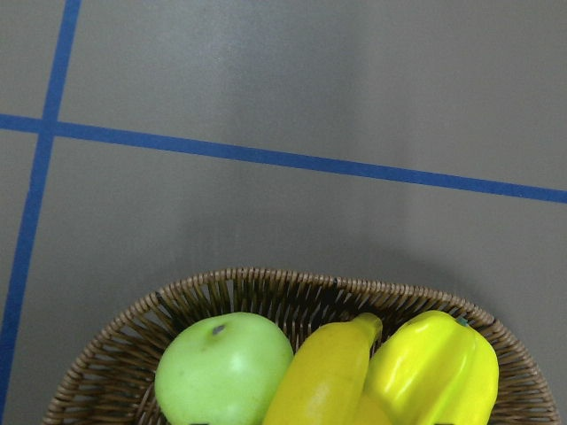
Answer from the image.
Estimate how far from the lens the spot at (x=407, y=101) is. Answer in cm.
31.1 cm.
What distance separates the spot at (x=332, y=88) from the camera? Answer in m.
0.304 m.
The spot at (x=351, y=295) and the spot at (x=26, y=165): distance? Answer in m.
0.227 m.
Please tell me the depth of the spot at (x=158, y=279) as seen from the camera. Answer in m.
0.273 m.
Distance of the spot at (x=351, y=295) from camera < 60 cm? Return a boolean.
True
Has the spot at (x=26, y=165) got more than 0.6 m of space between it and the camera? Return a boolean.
False
